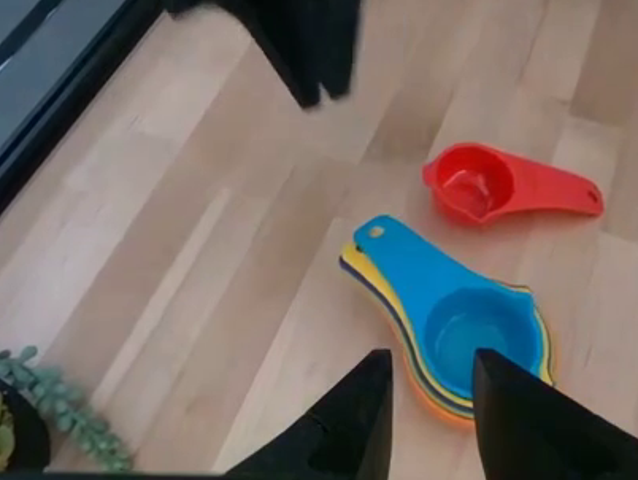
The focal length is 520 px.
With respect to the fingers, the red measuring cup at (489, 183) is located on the right.
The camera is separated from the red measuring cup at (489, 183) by 37.7 centimeters.
